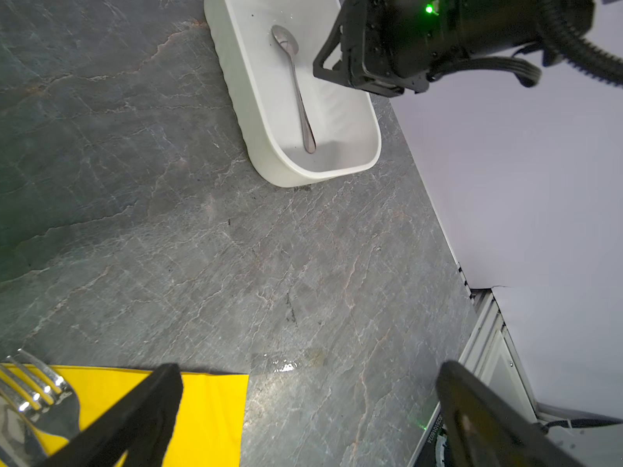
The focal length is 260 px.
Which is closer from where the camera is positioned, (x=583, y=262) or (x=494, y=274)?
(x=583, y=262)

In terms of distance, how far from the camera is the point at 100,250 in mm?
194

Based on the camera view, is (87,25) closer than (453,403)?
No

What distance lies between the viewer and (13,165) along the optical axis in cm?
17.4

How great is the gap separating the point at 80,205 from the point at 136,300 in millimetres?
79

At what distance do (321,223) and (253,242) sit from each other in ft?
0.315

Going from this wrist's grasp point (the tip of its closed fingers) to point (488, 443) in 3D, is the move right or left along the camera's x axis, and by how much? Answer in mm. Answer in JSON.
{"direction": "right", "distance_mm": 51}

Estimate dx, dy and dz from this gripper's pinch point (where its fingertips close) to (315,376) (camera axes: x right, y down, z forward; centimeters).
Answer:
(0.8, 9.5, 19.0)

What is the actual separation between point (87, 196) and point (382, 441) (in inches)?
15.33

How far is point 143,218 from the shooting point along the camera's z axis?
0.215 m

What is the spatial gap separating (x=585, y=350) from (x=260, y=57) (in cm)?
72.4

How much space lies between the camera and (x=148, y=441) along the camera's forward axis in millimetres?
79

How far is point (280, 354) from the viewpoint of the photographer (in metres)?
0.265

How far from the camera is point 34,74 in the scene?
0.621 ft

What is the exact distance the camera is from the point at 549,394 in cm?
58.6

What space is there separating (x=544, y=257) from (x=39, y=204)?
676 millimetres

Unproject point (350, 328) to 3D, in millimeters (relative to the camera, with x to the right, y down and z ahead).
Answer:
(47, 109, 326)

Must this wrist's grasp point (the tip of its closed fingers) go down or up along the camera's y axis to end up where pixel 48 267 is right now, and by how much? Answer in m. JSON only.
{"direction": "up", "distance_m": 0.027}

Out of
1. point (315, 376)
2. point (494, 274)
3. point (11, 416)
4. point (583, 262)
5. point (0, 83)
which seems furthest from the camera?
point (494, 274)

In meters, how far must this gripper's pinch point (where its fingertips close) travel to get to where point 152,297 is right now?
0.170

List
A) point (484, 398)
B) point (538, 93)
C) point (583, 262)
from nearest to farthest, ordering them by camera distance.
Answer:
1. point (484, 398)
2. point (538, 93)
3. point (583, 262)

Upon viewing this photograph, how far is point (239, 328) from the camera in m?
0.246

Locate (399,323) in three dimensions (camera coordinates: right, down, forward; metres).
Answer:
(0.126, 0.120, 0.381)

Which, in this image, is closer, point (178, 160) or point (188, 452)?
point (188, 452)

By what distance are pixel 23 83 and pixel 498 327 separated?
766 mm

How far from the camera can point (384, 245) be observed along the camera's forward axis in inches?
15.46

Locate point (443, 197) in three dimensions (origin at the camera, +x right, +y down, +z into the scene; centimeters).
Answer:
(26.2, -6.7, 52.9)
